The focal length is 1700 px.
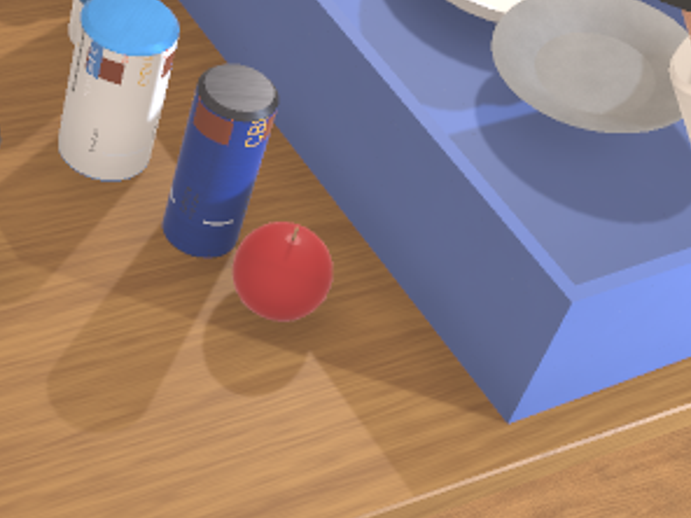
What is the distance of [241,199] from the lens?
112.1 centimetres

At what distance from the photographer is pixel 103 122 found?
1139 millimetres

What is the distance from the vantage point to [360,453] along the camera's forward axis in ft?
3.520

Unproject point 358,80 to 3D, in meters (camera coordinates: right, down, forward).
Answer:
(0.008, -0.121, 1.168)

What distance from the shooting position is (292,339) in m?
1.125

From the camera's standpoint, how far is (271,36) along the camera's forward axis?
1.244 meters

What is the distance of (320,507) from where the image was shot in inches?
40.77

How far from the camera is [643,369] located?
1181 mm

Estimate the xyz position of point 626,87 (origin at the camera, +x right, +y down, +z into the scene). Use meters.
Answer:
(0.215, -0.131, 1.336)

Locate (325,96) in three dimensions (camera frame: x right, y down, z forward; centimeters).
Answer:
(-1.4, -11.4, 120.5)

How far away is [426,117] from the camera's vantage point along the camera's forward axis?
44.34 inches

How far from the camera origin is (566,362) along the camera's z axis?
3.611 feet
